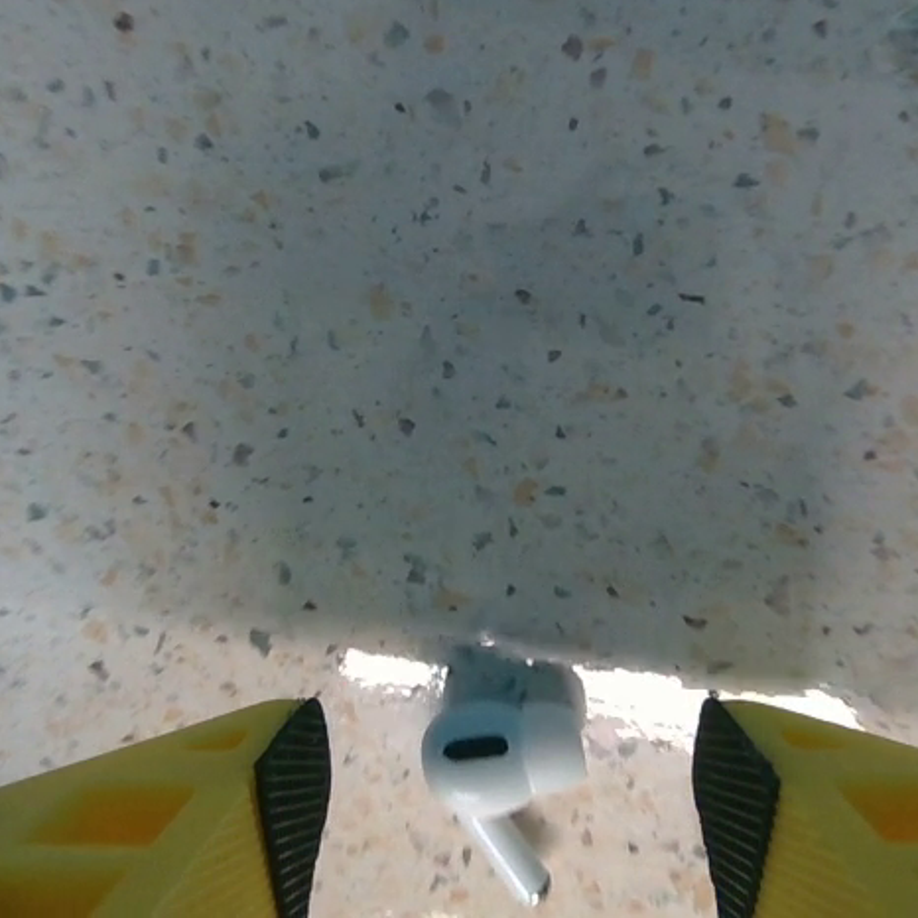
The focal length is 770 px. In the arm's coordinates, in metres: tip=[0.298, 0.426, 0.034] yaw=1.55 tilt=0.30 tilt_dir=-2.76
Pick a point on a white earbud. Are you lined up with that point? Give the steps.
White earbud: at (501, 747)
Where the gripper would land: (525, 672)
Error right in the image ≈ -0.003 m
Error up in the image ≈ -0.008 m
Image right, in the arm's axes = (cos(yaw), sin(yaw)) = (cos(1.55), sin(1.55)) = (0.021, 1.000)
Image up, in the arm's axes = (-sin(yaw), cos(yaw)) = (-1.000, 0.021)
Move = error right × image right + error up × image up = -0.003 × (0.021, 1.000) + (-0.008) × (-1.000, 0.021) = (0.008, -0.003) m
Goal = tip + move = (0.298, 0.426) + (0.008, -0.003) = (0.306, 0.423) m
Distance to move = √(0.008² + (-0.003)²) = 0.009 m
Lined up (within 0.02 m)? 0.009 < 0.02, so yes
